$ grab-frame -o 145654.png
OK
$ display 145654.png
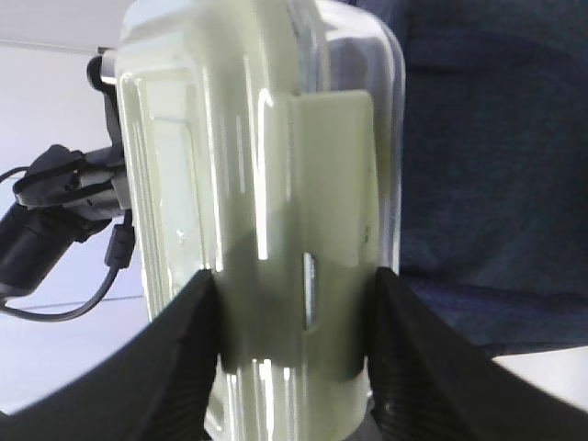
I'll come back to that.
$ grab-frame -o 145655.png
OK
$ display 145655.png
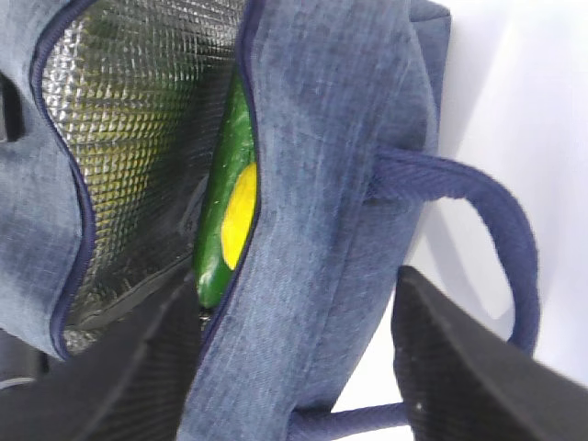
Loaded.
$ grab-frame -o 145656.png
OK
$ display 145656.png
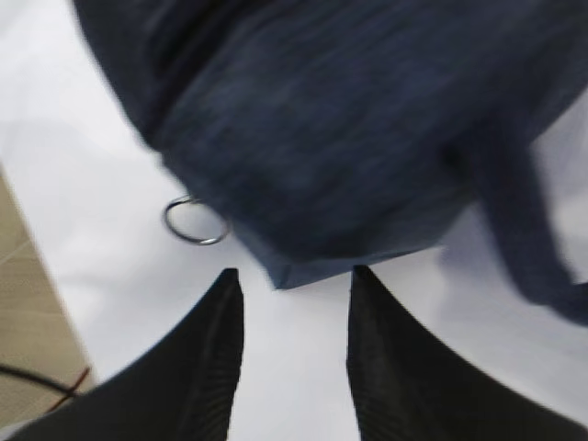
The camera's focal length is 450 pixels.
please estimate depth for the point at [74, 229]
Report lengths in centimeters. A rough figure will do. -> 31
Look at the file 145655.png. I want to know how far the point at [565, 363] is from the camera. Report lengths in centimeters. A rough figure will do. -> 20
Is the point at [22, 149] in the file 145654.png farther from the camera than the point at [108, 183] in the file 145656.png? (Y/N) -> Y.
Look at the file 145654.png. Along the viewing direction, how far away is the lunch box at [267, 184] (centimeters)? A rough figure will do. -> 9
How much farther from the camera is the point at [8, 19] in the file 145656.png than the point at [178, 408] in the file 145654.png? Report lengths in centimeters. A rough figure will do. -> 37
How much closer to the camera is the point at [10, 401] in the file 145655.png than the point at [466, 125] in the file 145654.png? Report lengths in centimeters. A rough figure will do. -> 14
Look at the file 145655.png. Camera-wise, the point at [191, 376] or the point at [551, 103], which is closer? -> point at [191, 376]
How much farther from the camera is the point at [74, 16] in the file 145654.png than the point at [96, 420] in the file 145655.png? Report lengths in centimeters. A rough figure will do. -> 98
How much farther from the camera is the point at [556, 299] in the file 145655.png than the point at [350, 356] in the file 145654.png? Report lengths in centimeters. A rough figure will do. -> 10
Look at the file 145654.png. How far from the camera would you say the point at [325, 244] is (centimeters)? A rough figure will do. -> 10
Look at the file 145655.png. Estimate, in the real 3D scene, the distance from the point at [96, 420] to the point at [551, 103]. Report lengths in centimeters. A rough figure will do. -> 23
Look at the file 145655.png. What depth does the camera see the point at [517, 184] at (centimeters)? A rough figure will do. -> 23
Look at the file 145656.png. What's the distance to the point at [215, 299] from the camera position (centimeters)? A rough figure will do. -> 10
